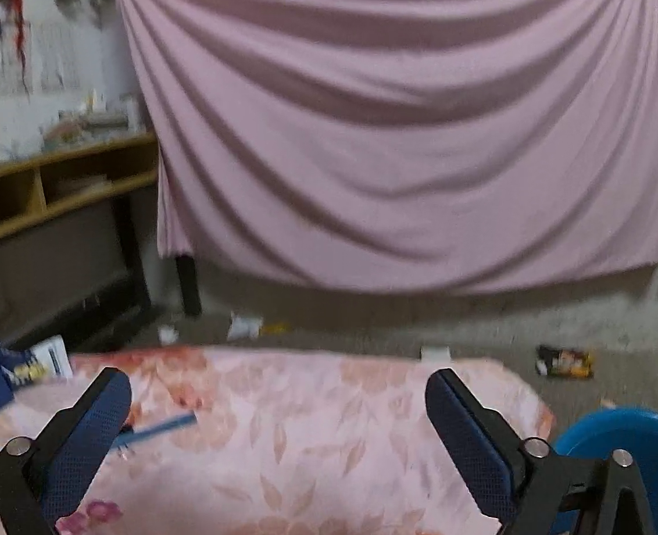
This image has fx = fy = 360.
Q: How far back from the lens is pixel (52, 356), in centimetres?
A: Roughly 27 cm from the viewpoint.
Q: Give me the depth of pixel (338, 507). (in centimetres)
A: Estimated at 18 cm.
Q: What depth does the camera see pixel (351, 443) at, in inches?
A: Roughly 9 in.
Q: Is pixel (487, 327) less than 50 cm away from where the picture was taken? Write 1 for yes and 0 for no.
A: 0
